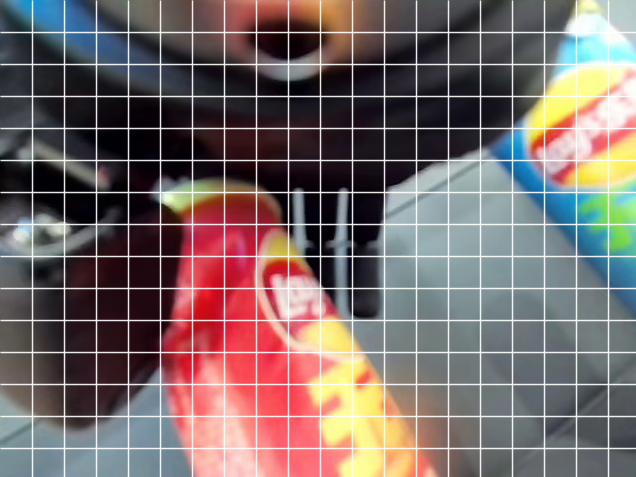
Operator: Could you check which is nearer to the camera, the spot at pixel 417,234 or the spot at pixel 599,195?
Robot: The spot at pixel 599,195
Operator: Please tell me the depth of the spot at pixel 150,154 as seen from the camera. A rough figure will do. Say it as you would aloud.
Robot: Six centimetres
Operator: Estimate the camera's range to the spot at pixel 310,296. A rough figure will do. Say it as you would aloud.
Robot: Nine centimetres
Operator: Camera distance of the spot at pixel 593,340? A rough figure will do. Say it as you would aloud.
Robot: Twenty-four centimetres
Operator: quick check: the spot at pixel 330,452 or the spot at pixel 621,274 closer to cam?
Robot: The spot at pixel 330,452
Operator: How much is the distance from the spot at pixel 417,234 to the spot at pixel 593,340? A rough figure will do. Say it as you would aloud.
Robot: Sixteen centimetres
